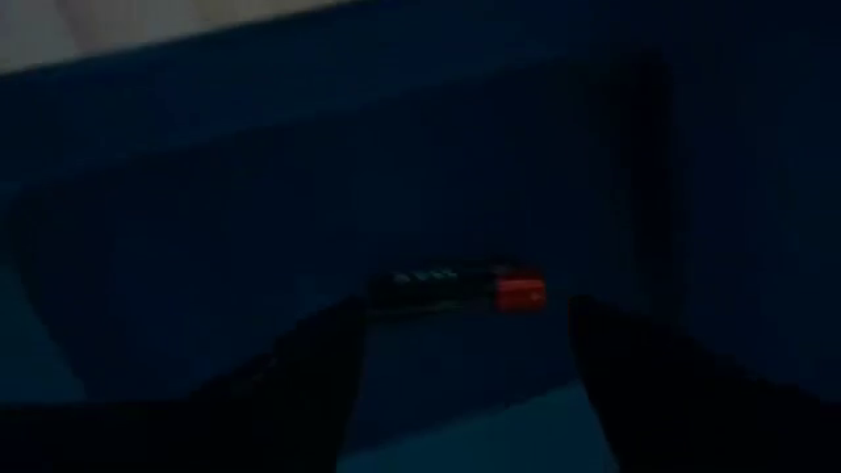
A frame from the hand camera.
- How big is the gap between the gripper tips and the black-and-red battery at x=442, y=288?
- Approximately 2.4cm
